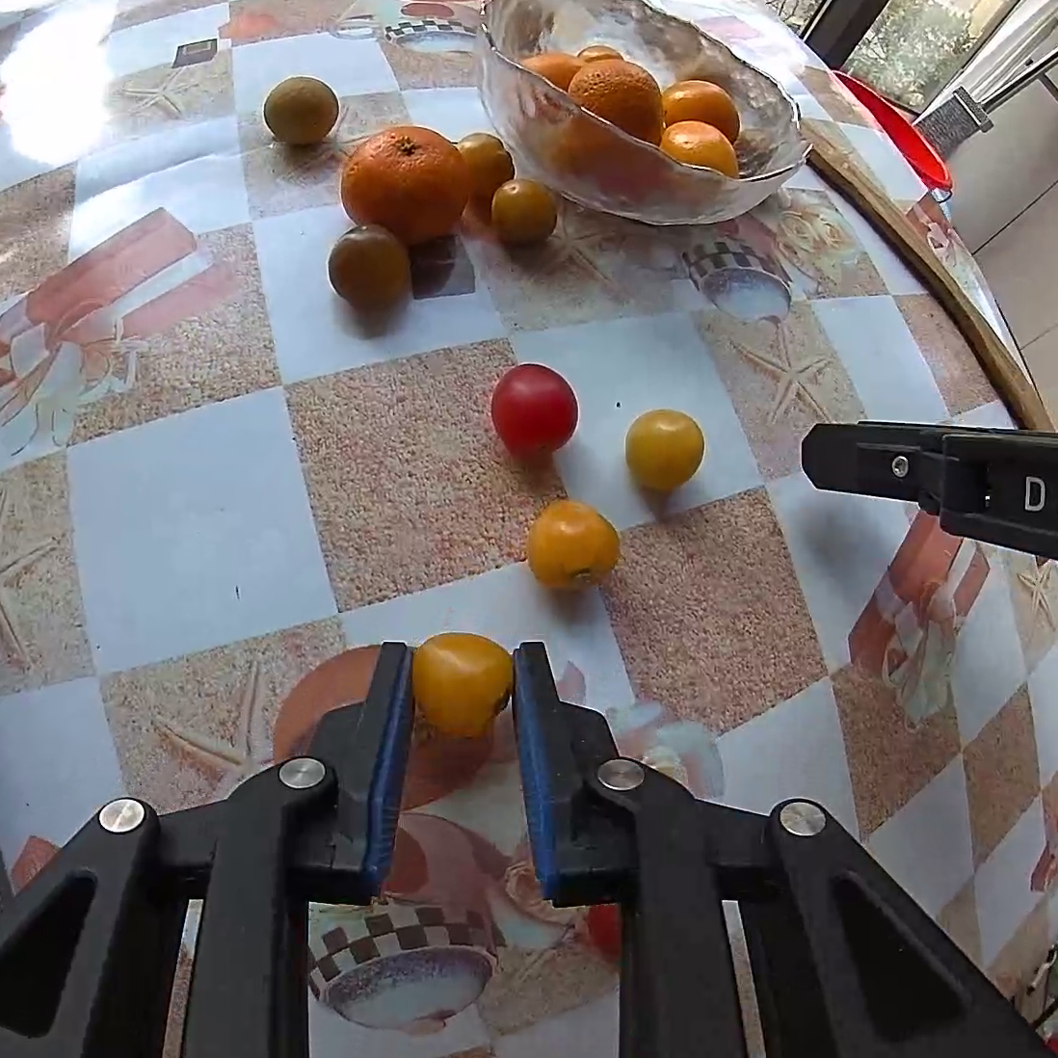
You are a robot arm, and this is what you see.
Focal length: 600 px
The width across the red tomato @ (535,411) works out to 22 mm.
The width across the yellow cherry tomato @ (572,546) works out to 22 mm.
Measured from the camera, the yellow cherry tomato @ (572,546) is 135 mm away.
